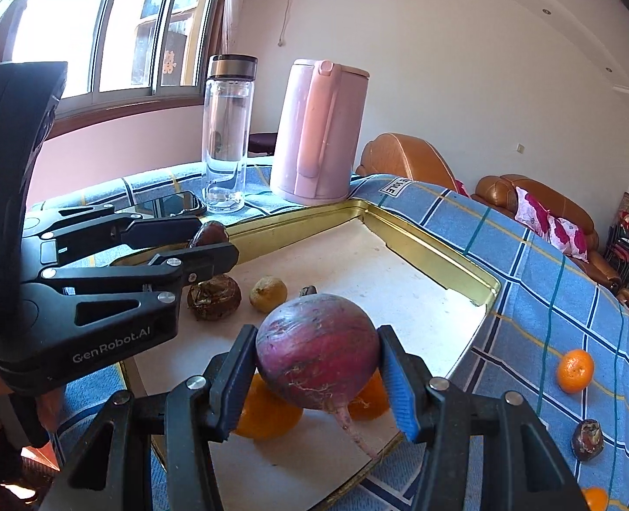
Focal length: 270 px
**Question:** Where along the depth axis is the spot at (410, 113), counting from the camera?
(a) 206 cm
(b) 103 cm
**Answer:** a

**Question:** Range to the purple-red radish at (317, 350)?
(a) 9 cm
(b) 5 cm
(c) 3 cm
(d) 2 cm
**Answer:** a

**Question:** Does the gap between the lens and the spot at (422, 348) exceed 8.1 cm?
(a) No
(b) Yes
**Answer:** b

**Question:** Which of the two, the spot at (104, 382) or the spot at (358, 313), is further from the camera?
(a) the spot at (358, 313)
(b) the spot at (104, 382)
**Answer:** b

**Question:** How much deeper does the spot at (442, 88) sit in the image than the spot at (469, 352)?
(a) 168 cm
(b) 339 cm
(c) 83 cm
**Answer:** a

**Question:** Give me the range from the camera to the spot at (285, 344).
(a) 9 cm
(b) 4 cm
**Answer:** a

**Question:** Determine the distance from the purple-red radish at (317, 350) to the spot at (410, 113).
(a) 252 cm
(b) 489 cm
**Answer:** a

